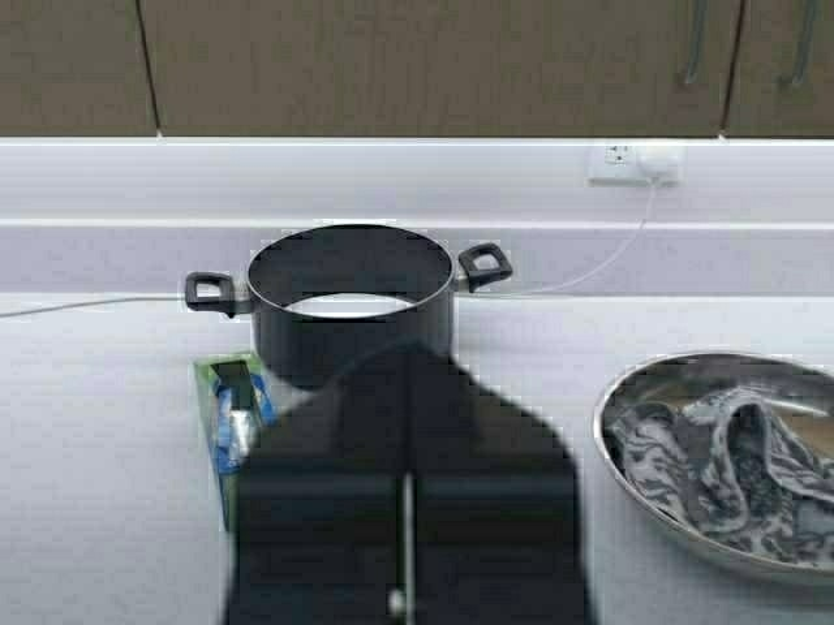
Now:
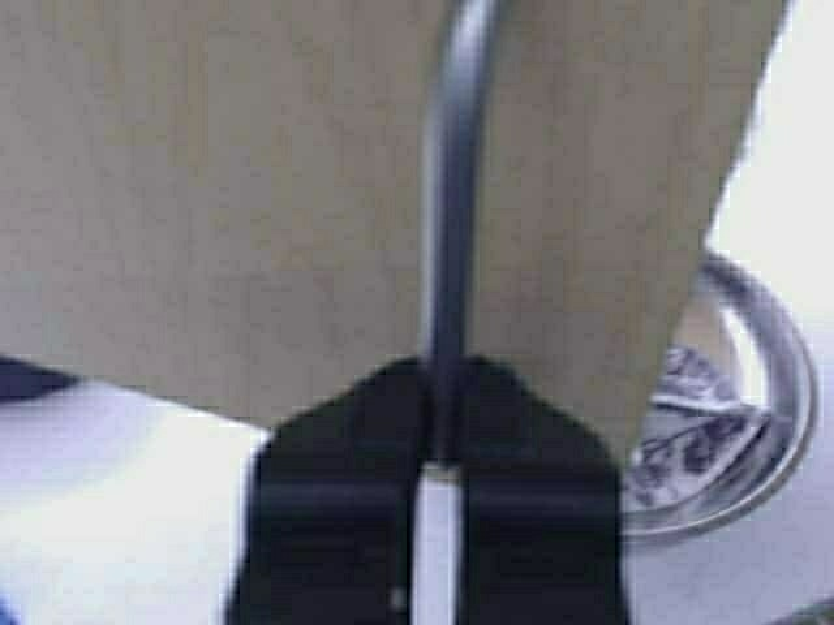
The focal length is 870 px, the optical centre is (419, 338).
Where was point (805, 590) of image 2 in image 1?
out of view
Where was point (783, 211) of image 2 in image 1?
out of view
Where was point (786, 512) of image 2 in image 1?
out of view
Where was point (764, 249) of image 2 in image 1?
out of view
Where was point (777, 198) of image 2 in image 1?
out of view
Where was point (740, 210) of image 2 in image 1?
out of view
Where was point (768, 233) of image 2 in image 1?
out of view
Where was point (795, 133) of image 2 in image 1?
out of view
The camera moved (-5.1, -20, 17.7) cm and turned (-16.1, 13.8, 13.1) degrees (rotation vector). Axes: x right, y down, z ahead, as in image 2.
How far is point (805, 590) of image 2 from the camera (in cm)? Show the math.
In image 1: out of view, so can't triangulate
Depth ≈ 50.6 cm
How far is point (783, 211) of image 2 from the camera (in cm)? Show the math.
In image 1: out of view, so can't triangulate
Depth ≈ 73.8 cm
